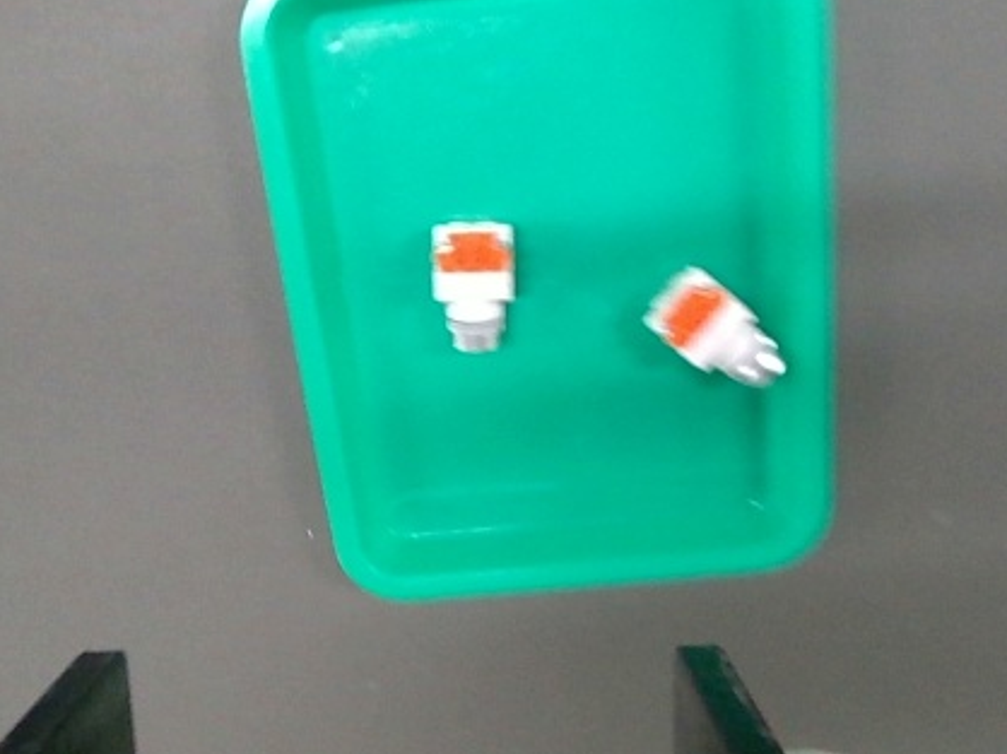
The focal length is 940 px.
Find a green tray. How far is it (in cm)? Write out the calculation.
Location: (605, 83)
Opposite edges: (287, 294), (829, 223)
Size in pixels = √((829 − 287)² + (294 − 223)²) = 547 px
Physical size ≈ 26.2 cm
Distance from the camera = focal length × physical size / size in pixels = 940 × 26.2 / 547 = 45.0 cm
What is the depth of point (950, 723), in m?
0.557
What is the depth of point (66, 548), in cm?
54.6
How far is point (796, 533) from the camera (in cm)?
49.0
